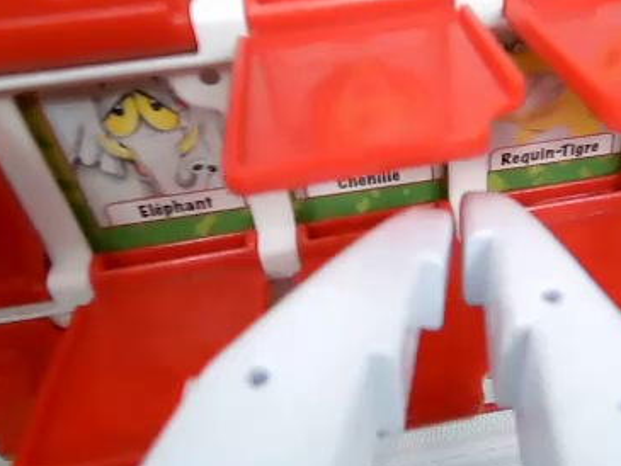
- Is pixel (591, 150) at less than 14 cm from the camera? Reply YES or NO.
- YES
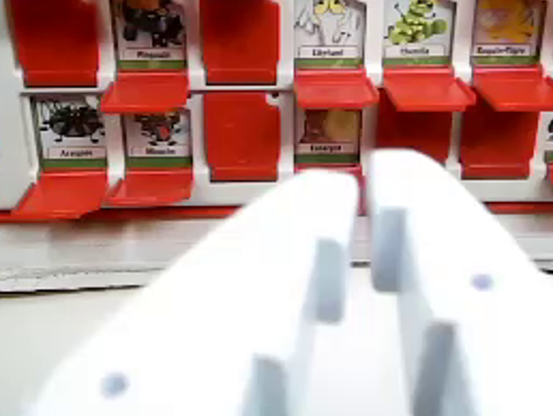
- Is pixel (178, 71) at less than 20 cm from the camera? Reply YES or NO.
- NO
